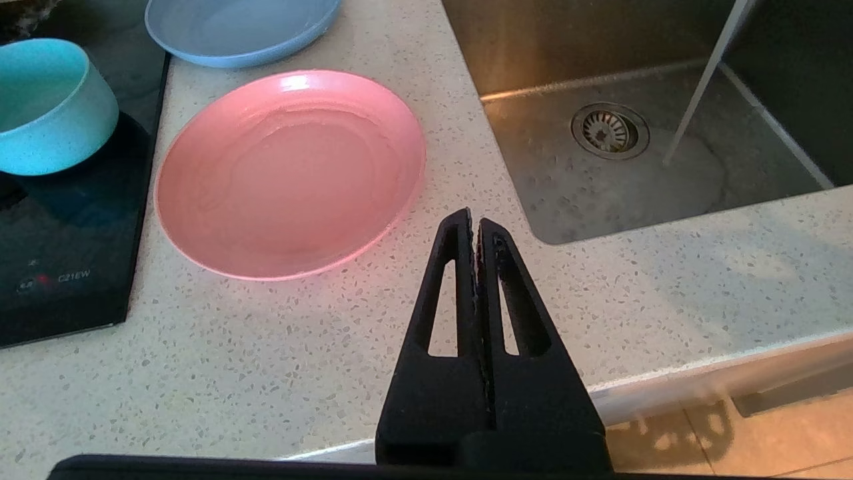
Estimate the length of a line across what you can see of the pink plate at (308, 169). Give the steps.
True size ≈ 20.0 cm
Endpoints: (159, 219), (422, 132)
Size in pixels = √((422 - 159)² + (219 - 132)²) = 277 px
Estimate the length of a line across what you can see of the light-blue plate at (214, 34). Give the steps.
True size ≈ 16.6 cm
Endpoints: (149, 34), (322, 34)
Size in pixels = 322 - 149 = 173 px
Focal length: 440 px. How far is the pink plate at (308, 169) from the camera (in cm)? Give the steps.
Distance = focal length × true size / size in pixels = 440 × 20.0 / 277 = 31.8 cm
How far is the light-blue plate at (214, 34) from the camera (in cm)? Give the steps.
Distance = focal length × true size / size in pixels = 440 × 16.6 / 173 = 42.2 cm
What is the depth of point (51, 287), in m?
0.306
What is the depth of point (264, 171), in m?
0.350
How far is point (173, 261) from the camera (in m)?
0.316
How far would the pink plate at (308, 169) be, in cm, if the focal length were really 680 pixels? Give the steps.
Distance = focal length × true size / size in pixels = 680 × 20.0 / 277 = 49.1 cm
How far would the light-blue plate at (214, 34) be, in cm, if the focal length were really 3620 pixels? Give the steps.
Distance = focal length × true size / size in pixels = 3620 × 16.6 / 173 = 347.4 cm
